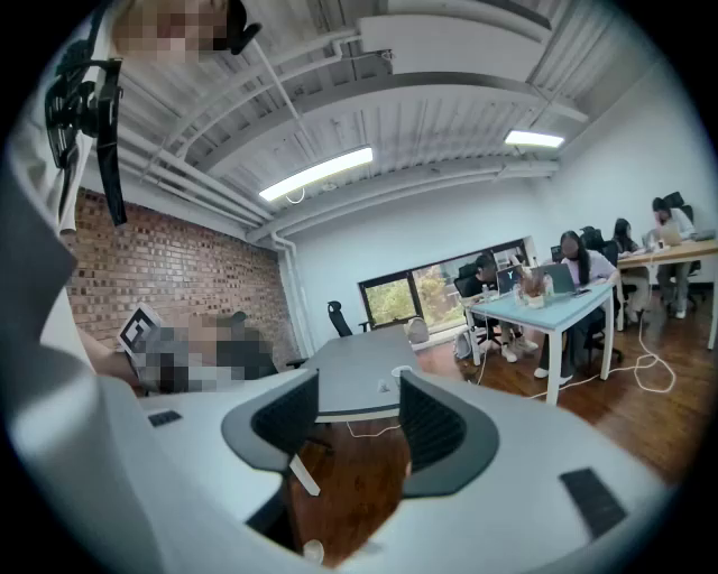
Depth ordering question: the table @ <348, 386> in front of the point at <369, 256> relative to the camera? Yes
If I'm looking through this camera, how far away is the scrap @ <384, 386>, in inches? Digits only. 25.7
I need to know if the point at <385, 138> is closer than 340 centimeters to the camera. Yes
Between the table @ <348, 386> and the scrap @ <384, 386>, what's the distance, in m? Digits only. 0.179
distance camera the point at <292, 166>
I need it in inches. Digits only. 69.7
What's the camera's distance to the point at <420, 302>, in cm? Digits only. 275.8
